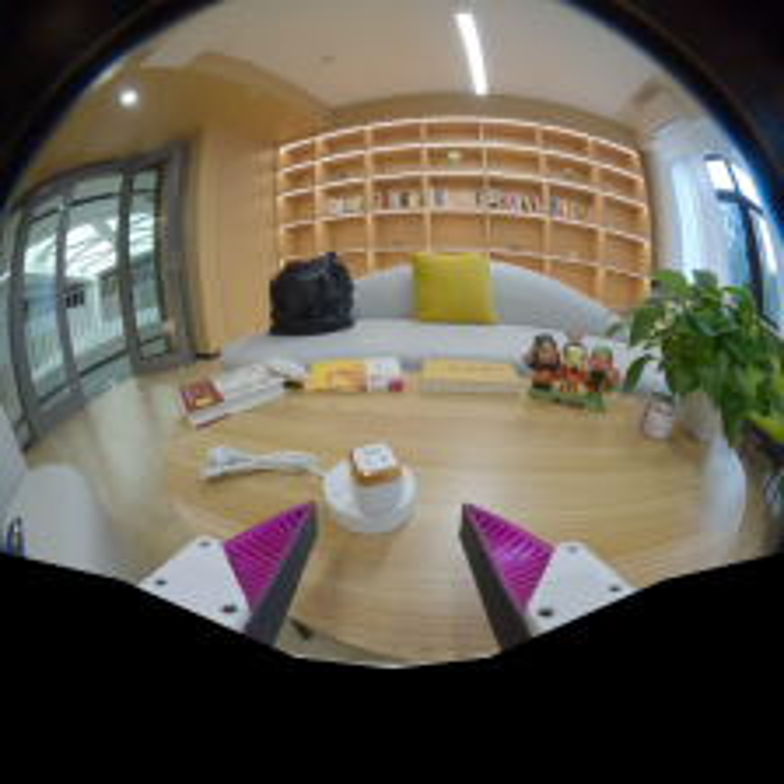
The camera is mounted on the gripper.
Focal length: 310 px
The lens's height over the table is 254 mm.
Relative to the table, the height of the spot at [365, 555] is 0 mm.
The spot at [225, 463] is 25 mm above the table.
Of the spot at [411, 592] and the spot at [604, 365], the spot at [411, 592] is lower.
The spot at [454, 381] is 23 mm above the table.
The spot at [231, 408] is 16 mm above the table.
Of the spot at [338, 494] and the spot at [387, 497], the spot at [387, 497] is higher.
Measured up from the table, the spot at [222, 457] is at 33 mm.
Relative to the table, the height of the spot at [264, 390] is 27 mm.
